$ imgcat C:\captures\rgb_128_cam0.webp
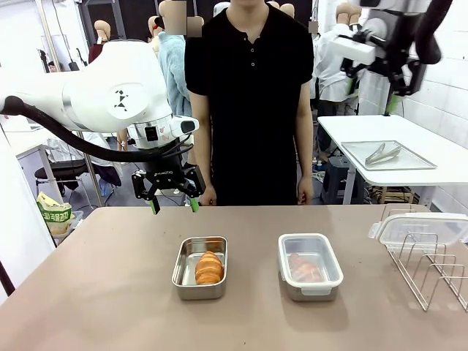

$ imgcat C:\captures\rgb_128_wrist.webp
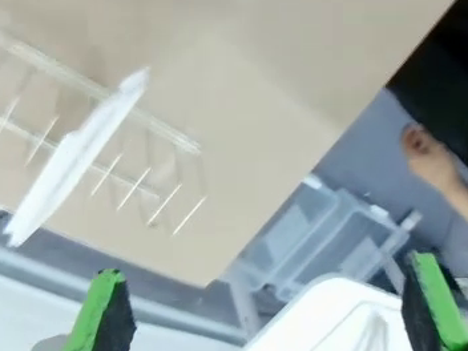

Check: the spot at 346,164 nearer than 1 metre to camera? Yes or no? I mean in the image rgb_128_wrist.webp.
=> No
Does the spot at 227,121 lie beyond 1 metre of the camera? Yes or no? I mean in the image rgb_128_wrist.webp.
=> No
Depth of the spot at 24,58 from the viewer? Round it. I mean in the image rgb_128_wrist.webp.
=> About 0.5 metres.
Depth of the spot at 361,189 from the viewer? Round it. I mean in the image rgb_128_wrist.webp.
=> 1.9 metres.
